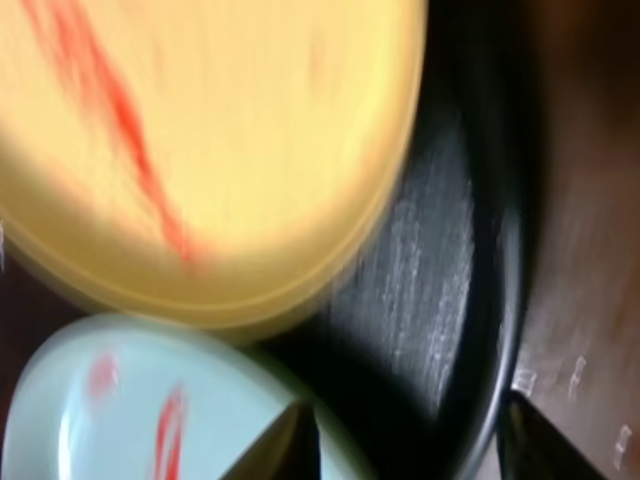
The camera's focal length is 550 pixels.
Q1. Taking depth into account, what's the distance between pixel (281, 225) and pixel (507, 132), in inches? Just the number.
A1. 3

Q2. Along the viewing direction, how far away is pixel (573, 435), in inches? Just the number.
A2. 6

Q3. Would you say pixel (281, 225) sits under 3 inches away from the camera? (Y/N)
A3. N

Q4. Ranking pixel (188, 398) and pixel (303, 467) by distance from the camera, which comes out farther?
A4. pixel (188, 398)

